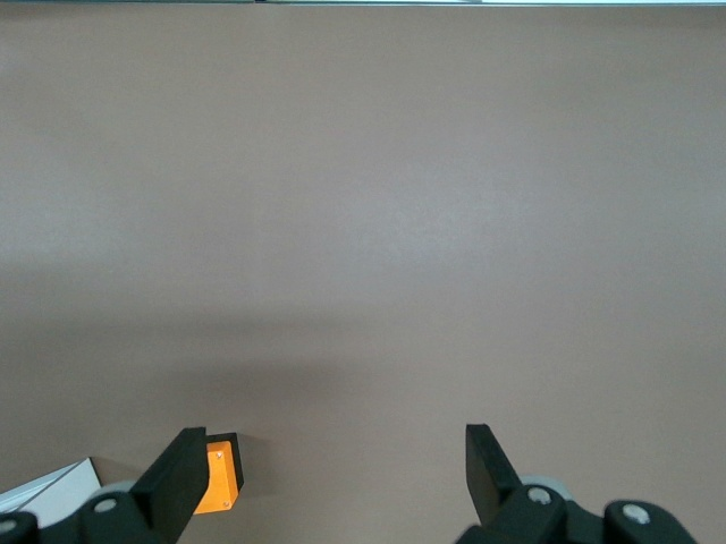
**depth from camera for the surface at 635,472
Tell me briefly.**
62.3 centimeters.

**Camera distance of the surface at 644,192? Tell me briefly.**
Its depth is about 60.8 centimeters.

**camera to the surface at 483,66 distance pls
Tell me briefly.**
It's 60.1 centimeters away.

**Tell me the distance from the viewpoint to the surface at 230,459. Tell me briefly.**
The depth is 57.1 centimeters.

